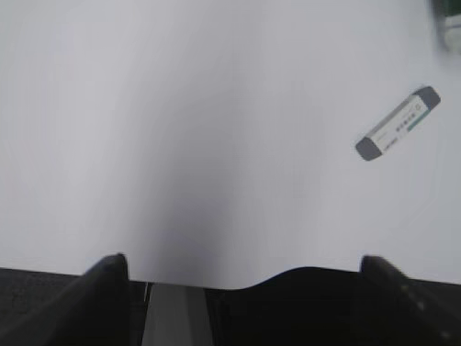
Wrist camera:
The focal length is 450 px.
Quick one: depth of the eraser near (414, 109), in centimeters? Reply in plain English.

From where the picture was taken, the eraser near (414, 109) is about 31.6 centimeters away.

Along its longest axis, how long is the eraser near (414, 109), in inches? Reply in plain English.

The maximum extent of the eraser near (414, 109) is roughly 2.6 inches.

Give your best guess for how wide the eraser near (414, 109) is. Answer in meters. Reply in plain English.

Measured across, the eraser near (414, 109) comes to 0.019 meters.

